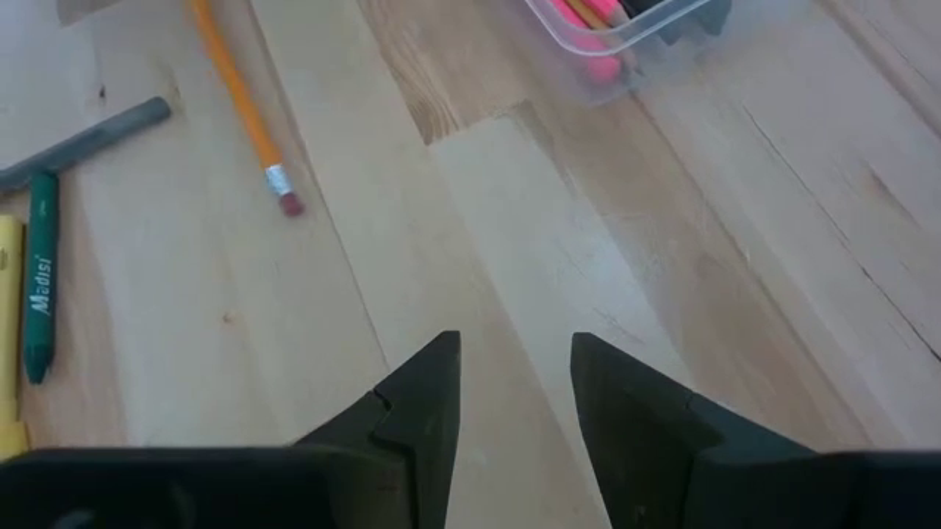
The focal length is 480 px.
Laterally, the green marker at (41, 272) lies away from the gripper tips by 179 mm left.
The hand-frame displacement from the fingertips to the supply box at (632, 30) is 46 mm right, 76 mm up and 94 mm forward.
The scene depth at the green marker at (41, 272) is 185 mm.
